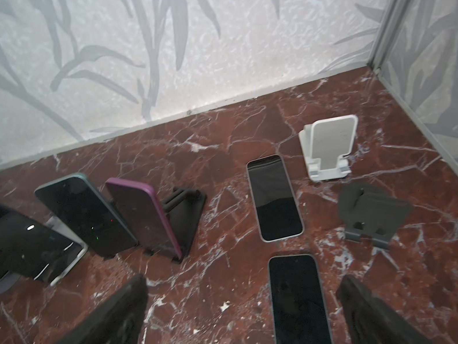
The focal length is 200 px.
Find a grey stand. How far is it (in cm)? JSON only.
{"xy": [369, 213], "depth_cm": 26.5}
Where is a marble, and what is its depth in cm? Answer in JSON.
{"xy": [231, 196], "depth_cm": 37.0}
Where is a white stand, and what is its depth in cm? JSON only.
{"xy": [328, 147], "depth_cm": 31.7}
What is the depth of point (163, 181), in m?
0.415
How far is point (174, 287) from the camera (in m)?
0.314
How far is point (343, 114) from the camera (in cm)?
41.2
